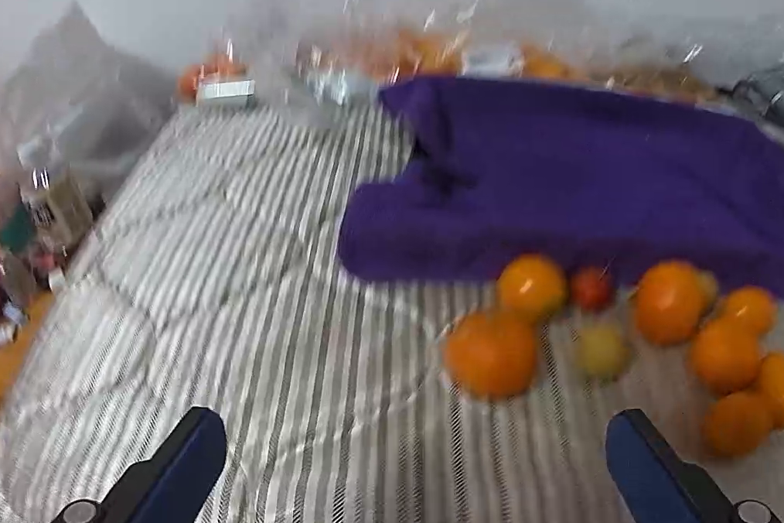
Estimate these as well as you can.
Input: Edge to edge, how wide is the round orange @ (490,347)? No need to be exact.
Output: My estimate is 4 cm.
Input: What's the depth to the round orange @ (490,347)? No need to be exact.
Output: 20 cm.
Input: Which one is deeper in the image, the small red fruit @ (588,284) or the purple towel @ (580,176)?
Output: That would be the purple towel.
